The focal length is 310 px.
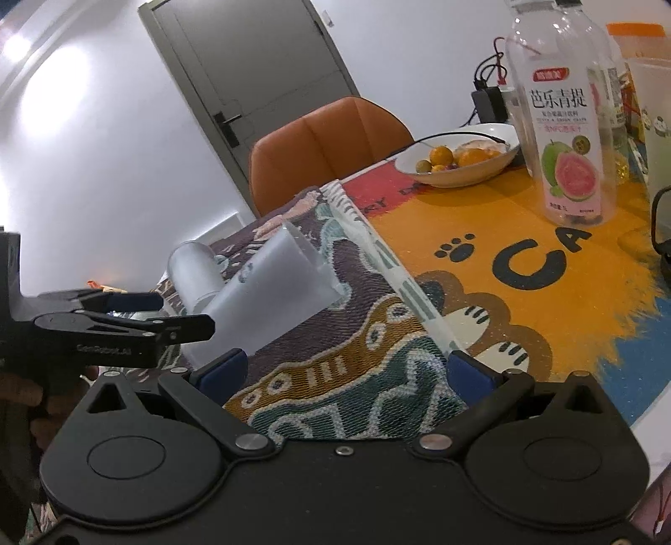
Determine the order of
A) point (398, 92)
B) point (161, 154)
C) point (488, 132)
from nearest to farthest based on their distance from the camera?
point (488, 132) → point (398, 92) → point (161, 154)

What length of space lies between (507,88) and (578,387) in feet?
1.72

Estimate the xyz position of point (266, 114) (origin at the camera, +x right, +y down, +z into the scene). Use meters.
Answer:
(-0.427, -0.891, 1.511)

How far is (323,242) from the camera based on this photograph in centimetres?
37.5

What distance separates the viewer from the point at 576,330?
16.2 cm

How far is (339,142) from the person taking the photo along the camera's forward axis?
81.8cm

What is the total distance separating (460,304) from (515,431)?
18.3 cm

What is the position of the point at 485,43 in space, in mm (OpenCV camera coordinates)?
(349, -581, 555)

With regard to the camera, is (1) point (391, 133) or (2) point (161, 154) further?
(2) point (161, 154)

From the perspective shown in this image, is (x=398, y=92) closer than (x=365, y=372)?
No

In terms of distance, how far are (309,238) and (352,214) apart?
0.220 feet

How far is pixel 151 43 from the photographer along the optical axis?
3.669 ft

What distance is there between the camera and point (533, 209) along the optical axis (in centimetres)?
27.7

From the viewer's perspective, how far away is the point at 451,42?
2.184 feet

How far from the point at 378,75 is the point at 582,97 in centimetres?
133.7

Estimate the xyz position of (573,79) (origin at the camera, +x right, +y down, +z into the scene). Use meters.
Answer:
(0.166, -0.145, 0.146)

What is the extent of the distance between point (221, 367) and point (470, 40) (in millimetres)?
897

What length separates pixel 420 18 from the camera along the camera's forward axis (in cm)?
69.0

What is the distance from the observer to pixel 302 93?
1.50 m

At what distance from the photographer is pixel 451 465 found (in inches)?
1.91

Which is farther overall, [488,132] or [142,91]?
[142,91]

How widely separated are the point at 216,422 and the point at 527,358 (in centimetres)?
17.9

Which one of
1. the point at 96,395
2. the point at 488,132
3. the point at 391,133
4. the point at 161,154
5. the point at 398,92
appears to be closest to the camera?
the point at 96,395
